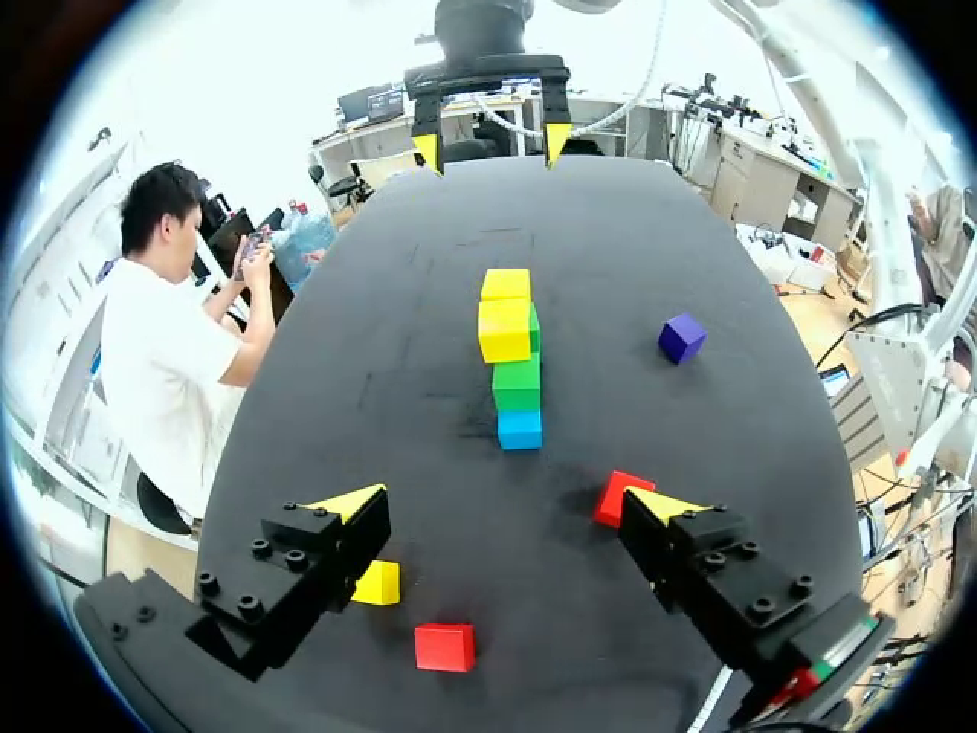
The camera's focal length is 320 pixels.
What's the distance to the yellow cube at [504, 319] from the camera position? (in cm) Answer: It's 19.5 centimetres away.
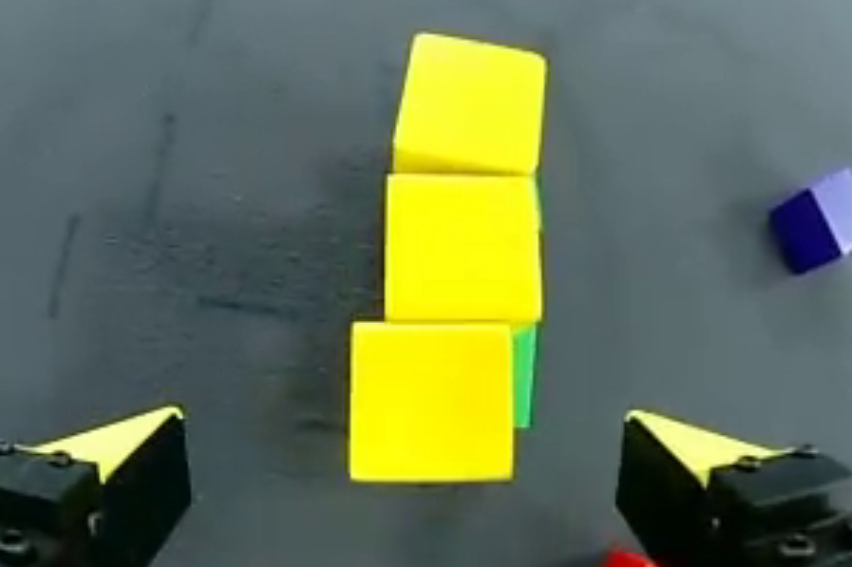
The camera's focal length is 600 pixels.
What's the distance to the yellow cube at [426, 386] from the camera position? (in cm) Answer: It's 10.8 centimetres away.
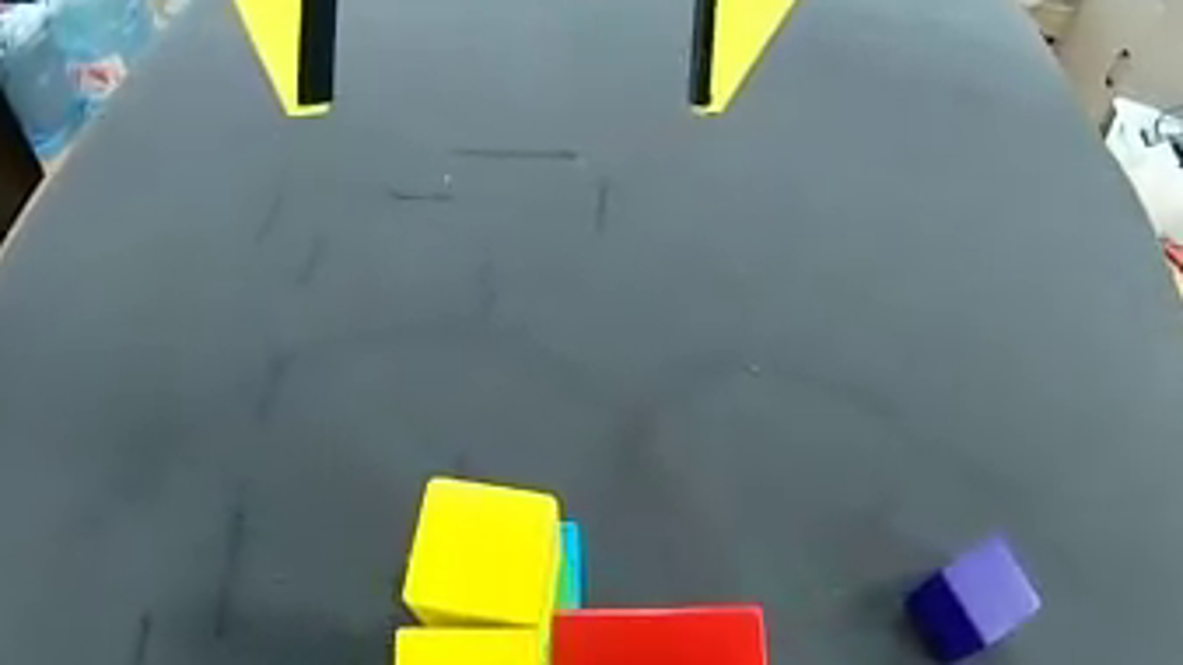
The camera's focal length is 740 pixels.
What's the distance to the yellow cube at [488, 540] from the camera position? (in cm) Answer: It's 15.8 centimetres away.
